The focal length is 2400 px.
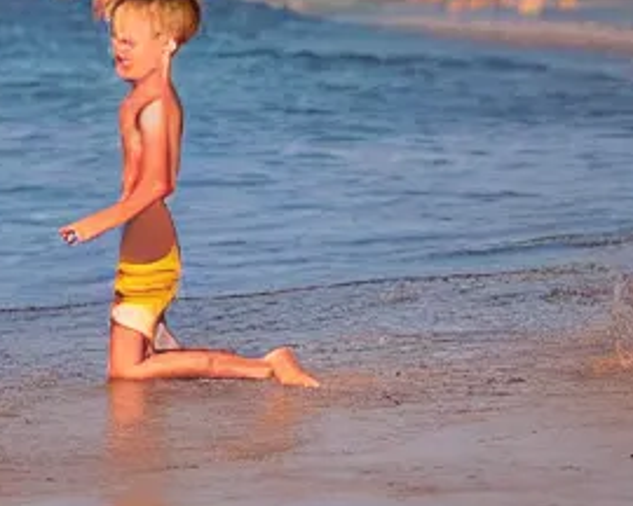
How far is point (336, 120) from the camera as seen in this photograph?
75.1 ft

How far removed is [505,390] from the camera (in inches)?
252

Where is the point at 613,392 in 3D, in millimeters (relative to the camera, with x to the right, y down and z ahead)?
(777, 366, 6259)

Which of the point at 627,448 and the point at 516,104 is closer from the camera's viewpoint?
the point at 627,448

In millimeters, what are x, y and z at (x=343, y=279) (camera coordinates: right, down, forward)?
(114, 114, 10133)

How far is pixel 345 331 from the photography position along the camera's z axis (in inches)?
317

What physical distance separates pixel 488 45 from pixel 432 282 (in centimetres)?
4267

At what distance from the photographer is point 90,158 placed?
19001 millimetres

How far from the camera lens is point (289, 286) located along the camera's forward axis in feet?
32.7

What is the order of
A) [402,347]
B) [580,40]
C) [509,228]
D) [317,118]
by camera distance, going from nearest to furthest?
[402,347]
[509,228]
[317,118]
[580,40]

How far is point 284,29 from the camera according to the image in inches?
2800

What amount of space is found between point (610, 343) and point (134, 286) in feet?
4.91

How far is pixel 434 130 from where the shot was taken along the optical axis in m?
21.6

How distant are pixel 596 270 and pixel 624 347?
2.56 meters

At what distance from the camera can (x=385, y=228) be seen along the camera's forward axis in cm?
1243

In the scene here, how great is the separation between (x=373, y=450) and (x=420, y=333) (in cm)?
235

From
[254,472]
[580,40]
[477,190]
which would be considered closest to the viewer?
[254,472]

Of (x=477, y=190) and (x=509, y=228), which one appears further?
(x=477, y=190)

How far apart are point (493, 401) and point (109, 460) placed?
44.7 inches

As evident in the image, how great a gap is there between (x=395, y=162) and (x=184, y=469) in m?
12.1

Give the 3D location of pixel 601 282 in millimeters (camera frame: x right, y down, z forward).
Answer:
(1096, 113, 9193)

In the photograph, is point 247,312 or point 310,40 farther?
point 310,40

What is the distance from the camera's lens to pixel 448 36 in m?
60.9
